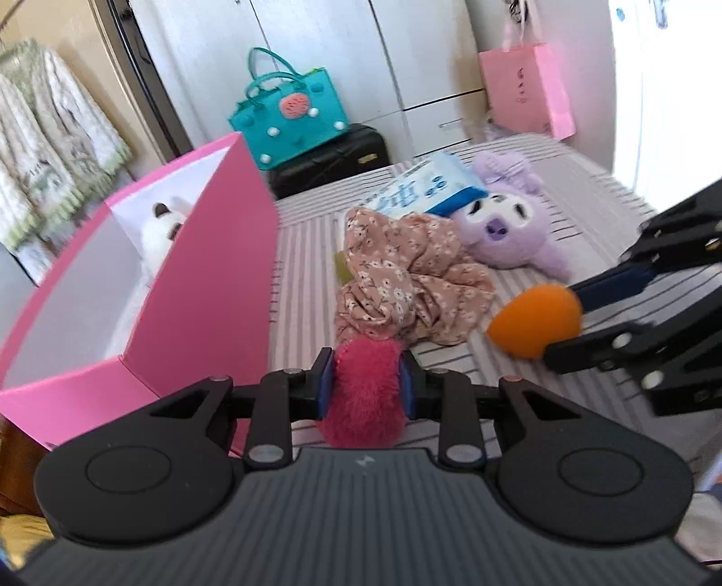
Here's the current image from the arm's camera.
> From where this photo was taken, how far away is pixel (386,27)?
86.5 cm
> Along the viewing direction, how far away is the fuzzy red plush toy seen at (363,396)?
13.3 cm
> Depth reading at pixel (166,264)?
13.4 cm
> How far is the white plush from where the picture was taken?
29.5 cm
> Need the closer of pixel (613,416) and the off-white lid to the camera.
no off-white lid in this image
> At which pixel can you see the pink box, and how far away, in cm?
(212,279), 17.5 cm
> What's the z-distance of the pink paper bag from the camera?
72.6 cm
